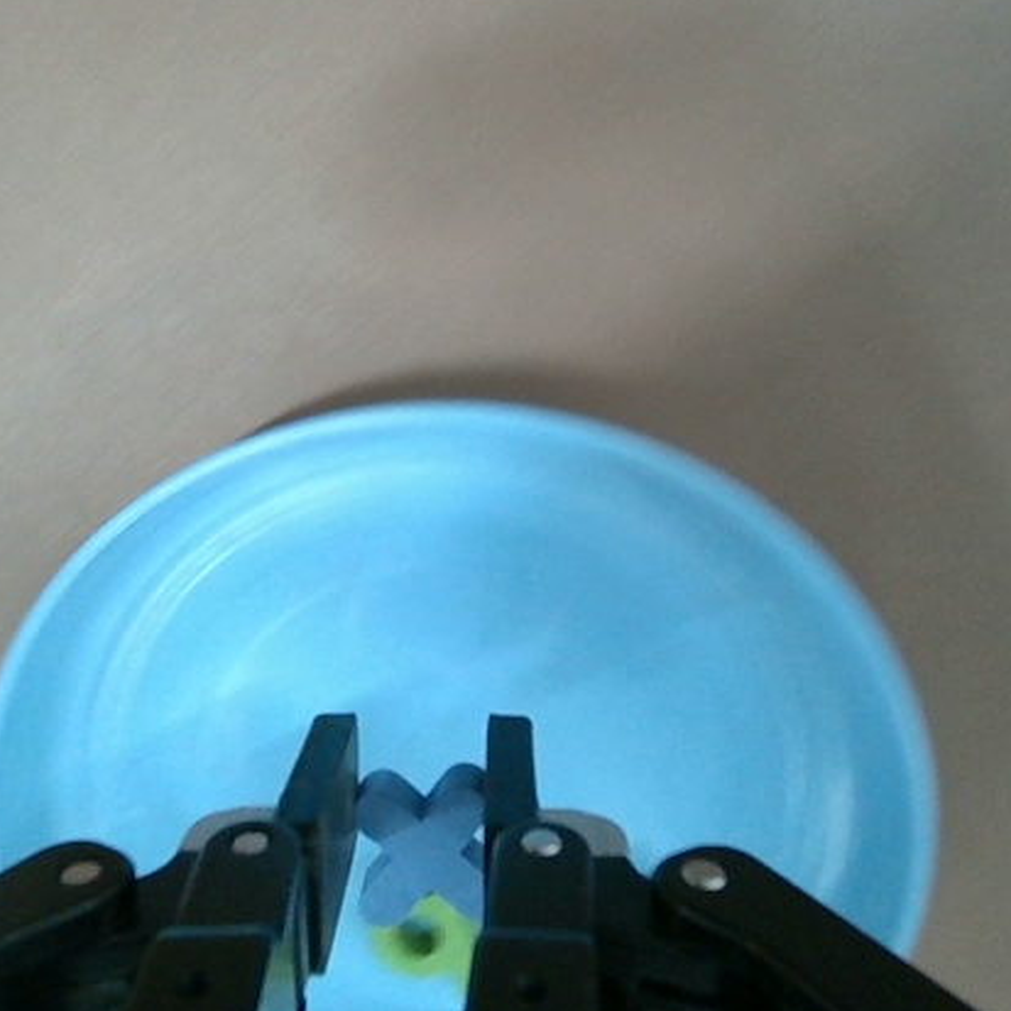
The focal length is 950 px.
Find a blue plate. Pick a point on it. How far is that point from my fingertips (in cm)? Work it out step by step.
Where the fingertips would meet: at (418, 805), depth ≈ 16.4 cm
Blue plate: at (424, 569), depth ≈ 20.5 cm
Forward = object depth − fingertip depth = 20.5 − 16.4 = 4.1 cm
Right of the fingertips ≈ -0.1 cm
Down from the fingertips ≈ -3.6 cm
Straight-line distance = √(forward² + right² + down²) = √(4.1² + (-0.1)² + (-3.6)²) = 5.5 cm
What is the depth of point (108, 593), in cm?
19.7
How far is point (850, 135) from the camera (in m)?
0.184
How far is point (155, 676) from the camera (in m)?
0.212
